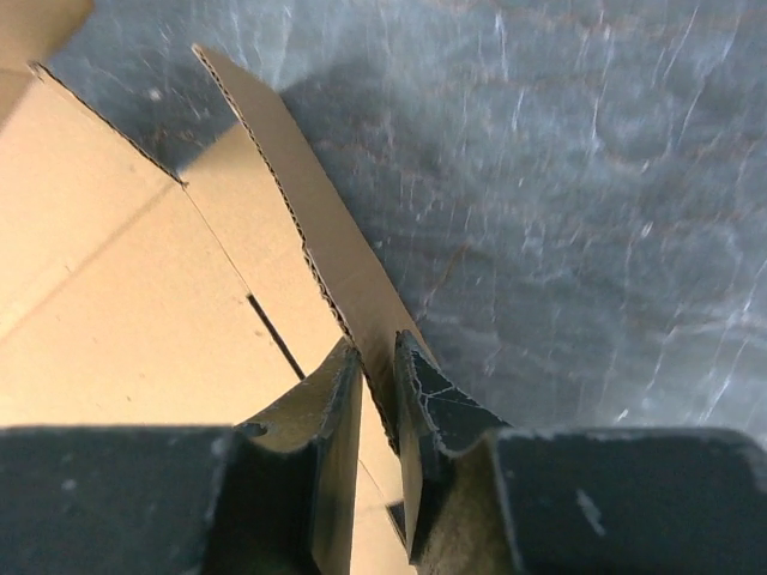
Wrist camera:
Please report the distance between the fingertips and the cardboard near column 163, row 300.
approximately 13.9 cm
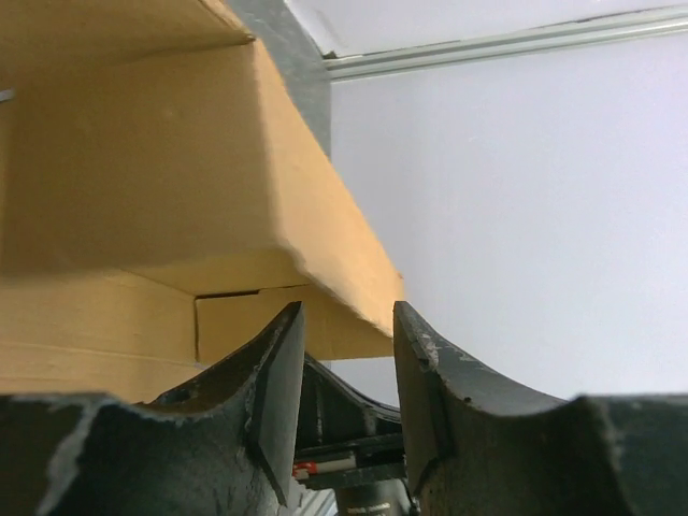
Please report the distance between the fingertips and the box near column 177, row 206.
approximately 6.6 cm
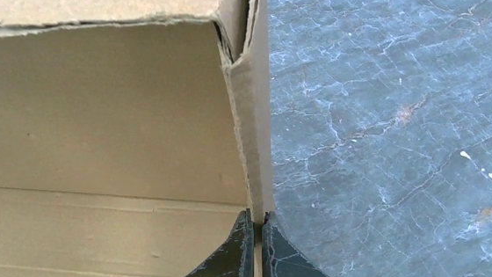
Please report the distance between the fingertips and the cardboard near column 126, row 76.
approximately 8.7 cm
